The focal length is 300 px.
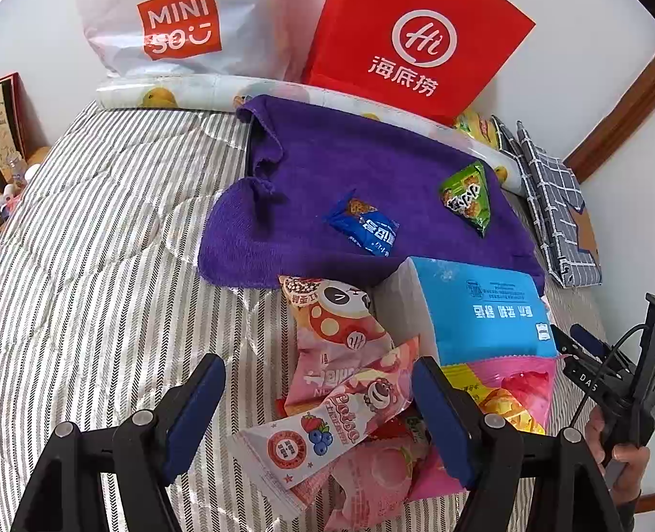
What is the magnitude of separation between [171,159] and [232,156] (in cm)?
6.2

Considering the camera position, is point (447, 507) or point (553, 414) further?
point (553, 414)

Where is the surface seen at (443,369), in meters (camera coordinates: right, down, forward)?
(0.059, 0.051, 0.135)

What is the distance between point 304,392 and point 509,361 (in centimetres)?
11.4

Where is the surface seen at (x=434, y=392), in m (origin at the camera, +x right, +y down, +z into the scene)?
(0.036, 0.042, 0.088)

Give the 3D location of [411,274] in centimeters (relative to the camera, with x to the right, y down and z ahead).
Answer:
(5.6, 0.6, 19.1)

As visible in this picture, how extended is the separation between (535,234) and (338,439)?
490mm

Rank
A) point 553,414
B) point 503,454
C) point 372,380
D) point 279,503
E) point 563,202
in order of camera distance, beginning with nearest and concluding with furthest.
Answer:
point 503,454
point 279,503
point 372,380
point 553,414
point 563,202

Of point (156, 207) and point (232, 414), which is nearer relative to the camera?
point (232, 414)

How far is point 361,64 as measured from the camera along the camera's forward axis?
0.32 metres

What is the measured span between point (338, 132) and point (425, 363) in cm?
29.5

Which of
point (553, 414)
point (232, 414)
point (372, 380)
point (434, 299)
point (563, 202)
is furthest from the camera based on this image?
point (563, 202)

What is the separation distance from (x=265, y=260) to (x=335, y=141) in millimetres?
204

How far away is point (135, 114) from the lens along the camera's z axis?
10.29 inches

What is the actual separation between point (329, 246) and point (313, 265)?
0.160 ft

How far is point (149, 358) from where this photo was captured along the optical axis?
0.16 meters

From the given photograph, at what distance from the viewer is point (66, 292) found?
0.497 feet

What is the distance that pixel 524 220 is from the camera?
1.414ft

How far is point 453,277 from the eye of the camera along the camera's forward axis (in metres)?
0.19

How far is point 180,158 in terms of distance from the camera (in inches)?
9.76

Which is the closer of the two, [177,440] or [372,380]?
[177,440]

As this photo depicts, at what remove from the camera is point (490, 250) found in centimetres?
32.2

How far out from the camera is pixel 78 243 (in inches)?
6.78
